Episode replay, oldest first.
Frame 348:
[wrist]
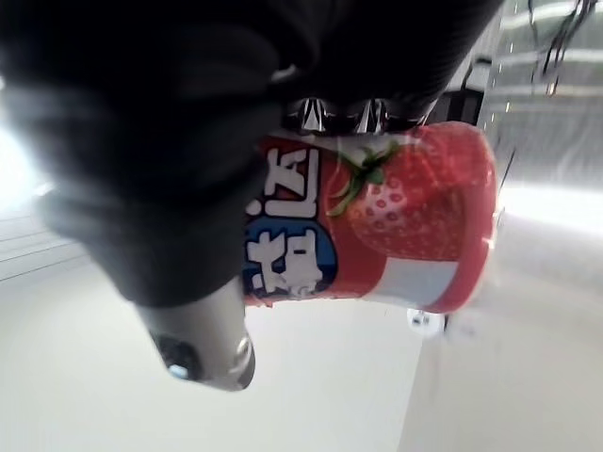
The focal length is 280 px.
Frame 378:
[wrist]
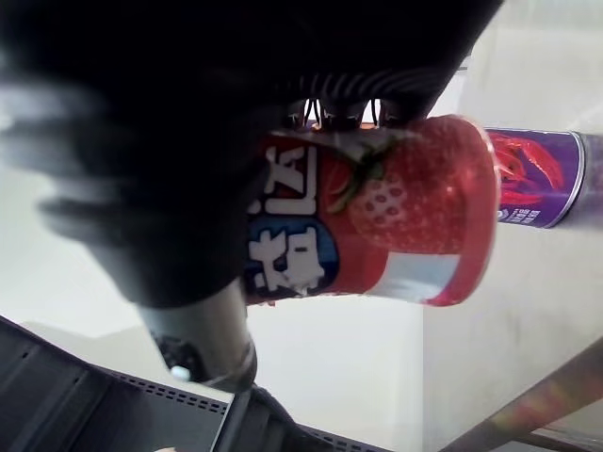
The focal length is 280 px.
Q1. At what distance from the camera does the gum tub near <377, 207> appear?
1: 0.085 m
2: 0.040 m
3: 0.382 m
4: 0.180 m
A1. 1: 0.085 m

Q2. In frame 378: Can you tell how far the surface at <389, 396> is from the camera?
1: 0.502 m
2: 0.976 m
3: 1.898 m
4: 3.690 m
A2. 1: 0.502 m

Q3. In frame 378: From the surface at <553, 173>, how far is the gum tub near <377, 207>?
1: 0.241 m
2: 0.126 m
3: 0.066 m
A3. 2: 0.126 m

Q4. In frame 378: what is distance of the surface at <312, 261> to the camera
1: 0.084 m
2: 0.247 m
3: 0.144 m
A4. 1: 0.084 m

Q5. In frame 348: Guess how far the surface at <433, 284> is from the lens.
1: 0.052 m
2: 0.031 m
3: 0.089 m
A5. 3: 0.089 m

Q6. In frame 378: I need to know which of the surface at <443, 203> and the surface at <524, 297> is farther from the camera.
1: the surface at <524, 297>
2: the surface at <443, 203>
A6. 1: the surface at <524, 297>

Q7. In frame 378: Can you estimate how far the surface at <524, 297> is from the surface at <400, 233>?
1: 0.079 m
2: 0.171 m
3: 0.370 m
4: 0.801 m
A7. 2: 0.171 m

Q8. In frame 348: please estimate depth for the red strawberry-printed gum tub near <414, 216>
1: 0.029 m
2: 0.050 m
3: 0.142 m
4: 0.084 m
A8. 4: 0.084 m

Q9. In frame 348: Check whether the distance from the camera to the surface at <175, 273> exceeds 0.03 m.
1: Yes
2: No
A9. 1: Yes

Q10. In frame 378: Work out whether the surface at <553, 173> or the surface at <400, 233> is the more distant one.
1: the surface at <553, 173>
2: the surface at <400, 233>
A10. 1: the surface at <553, 173>

